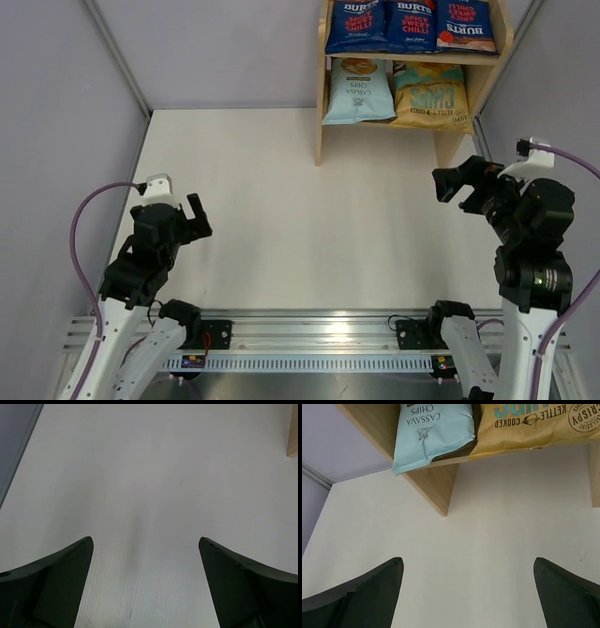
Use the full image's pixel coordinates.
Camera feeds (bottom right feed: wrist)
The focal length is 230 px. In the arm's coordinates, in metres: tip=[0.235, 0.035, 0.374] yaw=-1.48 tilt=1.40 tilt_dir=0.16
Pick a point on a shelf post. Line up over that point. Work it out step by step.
Shelf post: at (598, 463)
Where the gripper would land: (541, 627)
Offset right in the image ≈ 0.150 m
Offset up in the image ≈ 0.233 m
Image right, in the arm's axes = (cos(yaw), sin(yaw)) = (cos(-1.48), sin(-1.48)) = (0.091, -0.996)
Image up, in the arm's axes = (-sin(yaw), cos(yaw)) = (0.996, 0.091)
Move = offset right × image right + offset up × image up = 0.150 × (0.091, -0.996) + 0.233 × (0.996, 0.091) = (0.246, -0.128) m
New position = tip + move = (0.235, 0.035) + (0.246, -0.128) = (0.481, -0.093) m
Length of the move = √(0.246² + (-0.128)²) = 0.277 m
Already lined up (within 0.02 m)? 0.277 ≥ 0.02, so no
